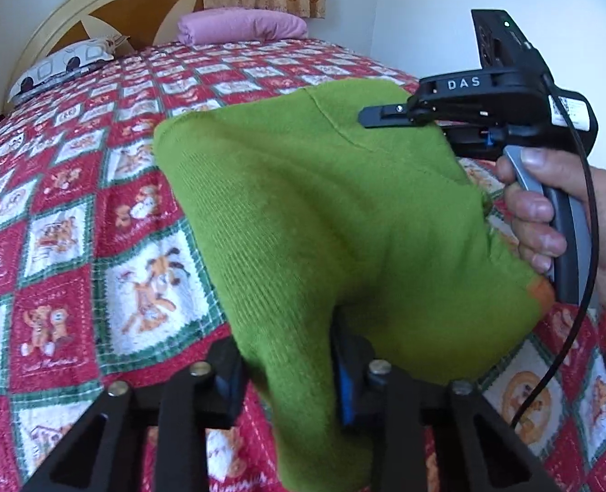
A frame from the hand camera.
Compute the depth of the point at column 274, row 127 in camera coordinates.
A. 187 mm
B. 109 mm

A.

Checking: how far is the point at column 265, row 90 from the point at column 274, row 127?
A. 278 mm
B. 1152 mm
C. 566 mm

A.

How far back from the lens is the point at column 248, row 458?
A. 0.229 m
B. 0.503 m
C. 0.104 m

C.

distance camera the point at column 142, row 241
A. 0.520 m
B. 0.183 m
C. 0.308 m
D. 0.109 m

B.

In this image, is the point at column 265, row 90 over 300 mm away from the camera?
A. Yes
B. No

A.

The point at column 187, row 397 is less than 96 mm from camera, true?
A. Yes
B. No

A.

